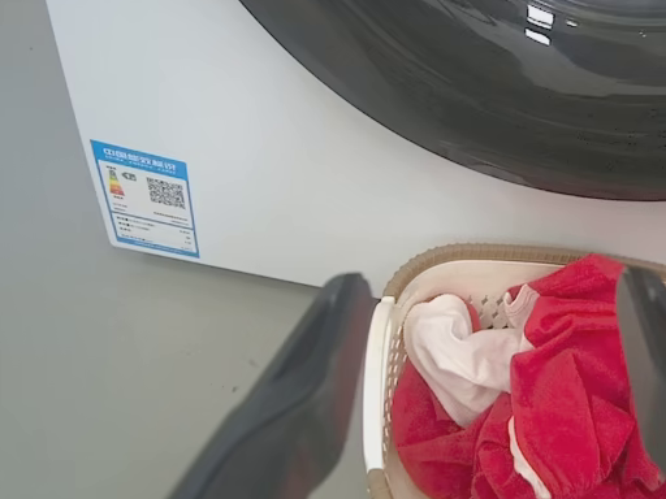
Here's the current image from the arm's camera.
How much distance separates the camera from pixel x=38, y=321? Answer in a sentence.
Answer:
Pixel x=38, y=321 sits 20.7 inches from the camera.
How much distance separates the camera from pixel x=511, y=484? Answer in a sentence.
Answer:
Pixel x=511, y=484 sits 15.3 inches from the camera.
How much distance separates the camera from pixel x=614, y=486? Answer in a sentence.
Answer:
Pixel x=614, y=486 sits 14.8 inches from the camera.
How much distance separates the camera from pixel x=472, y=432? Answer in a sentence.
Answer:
Pixel x=472, y=432 sits 17.1 inches from the camera.
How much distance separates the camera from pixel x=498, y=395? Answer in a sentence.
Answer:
Pixel x=498, y=395 sits 17.3 inches from the camera.
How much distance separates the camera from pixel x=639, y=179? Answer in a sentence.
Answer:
Pixel x=639, y=179 sits 14.0 inches from the camera.
